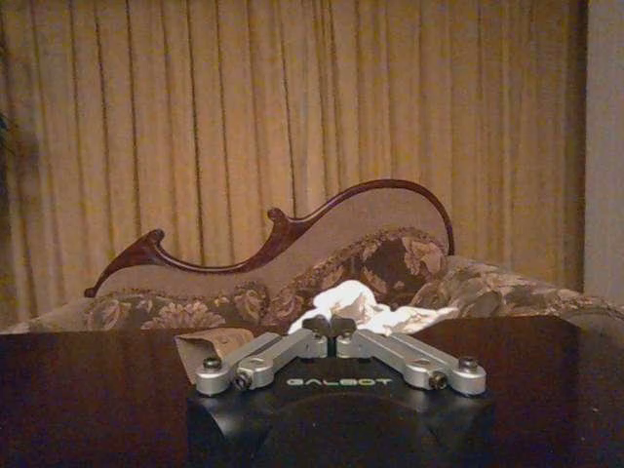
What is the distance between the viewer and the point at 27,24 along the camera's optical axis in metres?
2.17

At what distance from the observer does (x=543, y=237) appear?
232.5 cm

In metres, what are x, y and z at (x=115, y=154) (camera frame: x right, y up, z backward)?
(-1.138, 0.486, -2.236)

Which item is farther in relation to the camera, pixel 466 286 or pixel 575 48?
pixel 575 48

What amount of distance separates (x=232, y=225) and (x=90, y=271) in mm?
924

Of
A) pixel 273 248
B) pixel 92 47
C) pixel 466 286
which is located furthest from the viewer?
pixel 92 47

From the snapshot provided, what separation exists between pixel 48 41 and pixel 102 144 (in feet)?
2.14

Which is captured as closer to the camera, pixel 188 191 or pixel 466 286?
pixel 466 286

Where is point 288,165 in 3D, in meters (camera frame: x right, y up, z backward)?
(-0.118, 0.417, -2.228)

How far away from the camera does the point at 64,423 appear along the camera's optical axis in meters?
0.34

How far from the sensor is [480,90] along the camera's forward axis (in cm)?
223.5

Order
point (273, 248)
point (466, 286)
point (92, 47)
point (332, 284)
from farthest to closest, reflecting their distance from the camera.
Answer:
point (92, 47), point (273, 248), point (332, 284), point (466, 286)

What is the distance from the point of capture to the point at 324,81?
221.1 cm

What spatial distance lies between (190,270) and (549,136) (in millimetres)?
2192

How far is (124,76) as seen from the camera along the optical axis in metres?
2.19

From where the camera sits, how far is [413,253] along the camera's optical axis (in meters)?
1.48

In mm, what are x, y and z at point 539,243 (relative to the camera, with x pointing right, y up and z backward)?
(1418, -40, -2327)

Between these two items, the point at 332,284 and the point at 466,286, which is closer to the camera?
the point at 466,286

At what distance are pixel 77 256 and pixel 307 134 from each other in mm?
1575

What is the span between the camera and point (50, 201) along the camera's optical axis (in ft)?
7.38

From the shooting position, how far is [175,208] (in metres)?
2.27

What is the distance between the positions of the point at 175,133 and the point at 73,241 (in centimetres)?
90.2

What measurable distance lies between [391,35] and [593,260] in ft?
5.30
